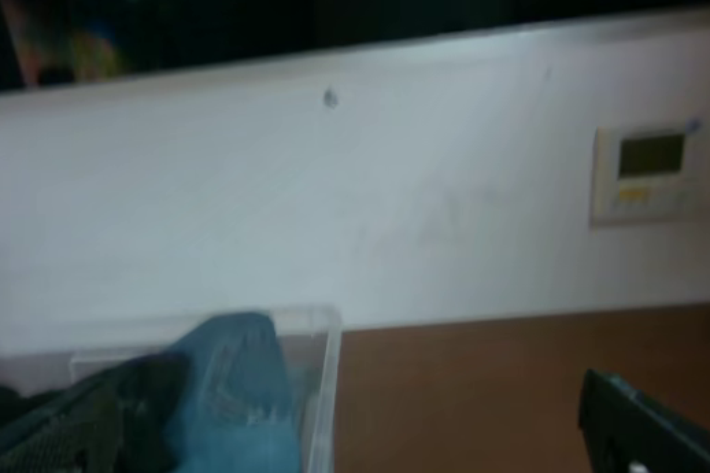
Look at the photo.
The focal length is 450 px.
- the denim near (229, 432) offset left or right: left 64 mm
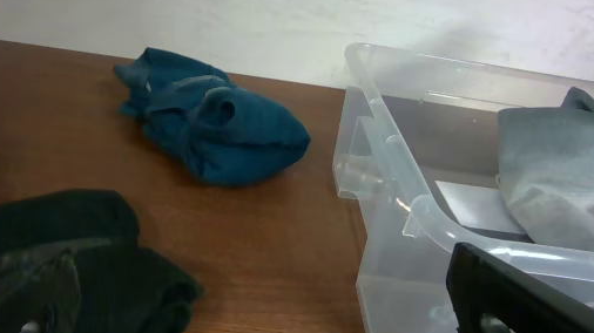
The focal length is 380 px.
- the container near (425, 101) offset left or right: right 173 mm
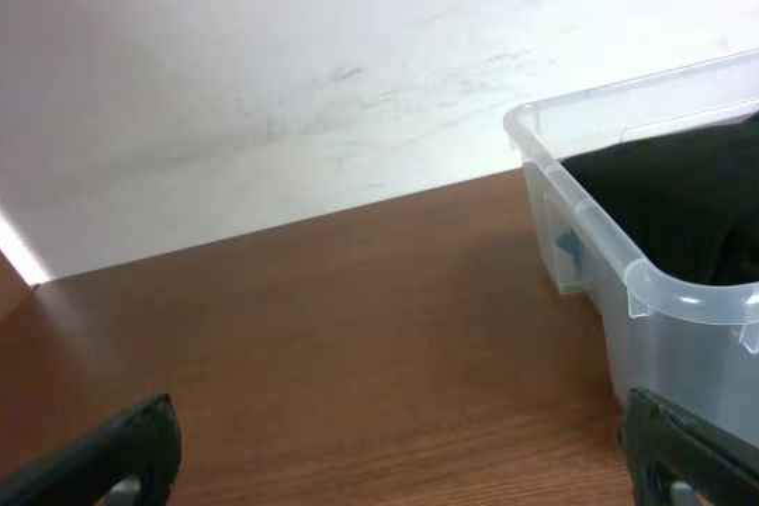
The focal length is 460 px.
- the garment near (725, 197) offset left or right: right 145 mm
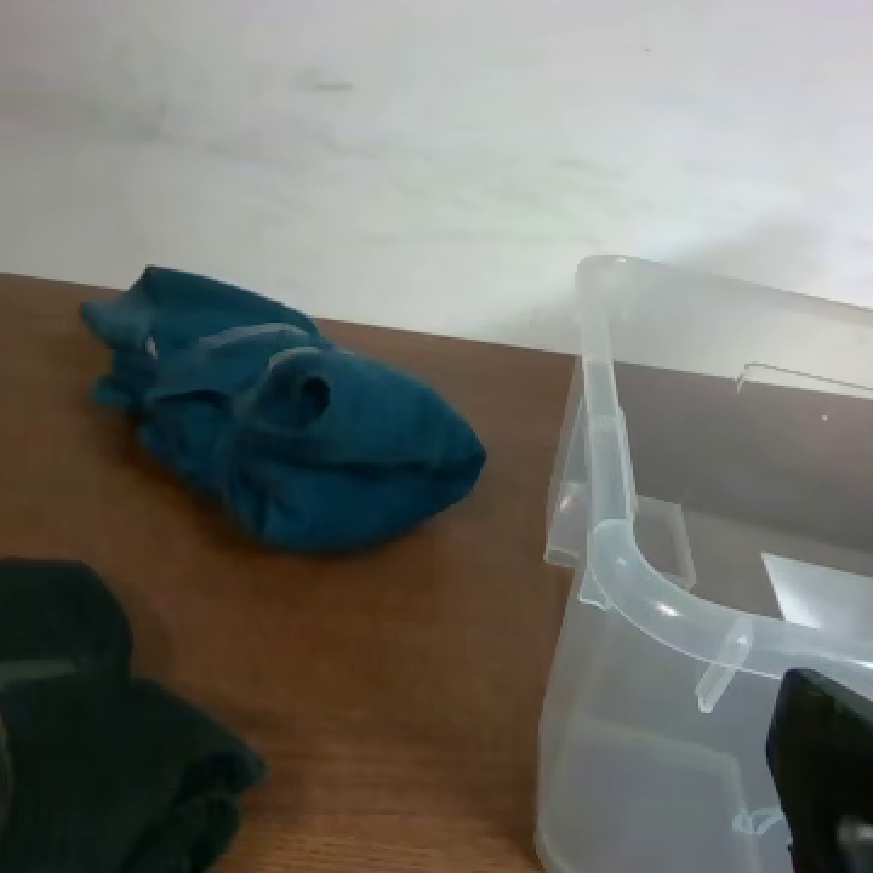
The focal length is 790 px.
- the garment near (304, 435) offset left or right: left 42 mm
